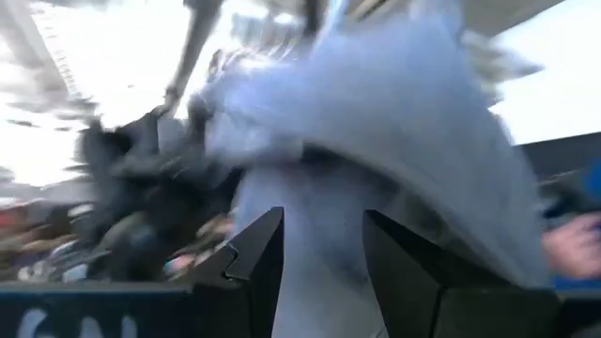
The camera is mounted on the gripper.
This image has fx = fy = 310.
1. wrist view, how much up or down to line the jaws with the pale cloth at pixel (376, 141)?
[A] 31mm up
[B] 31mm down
A
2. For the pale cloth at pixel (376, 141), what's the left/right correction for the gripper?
14mm right
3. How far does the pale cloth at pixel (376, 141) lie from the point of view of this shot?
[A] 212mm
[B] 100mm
B
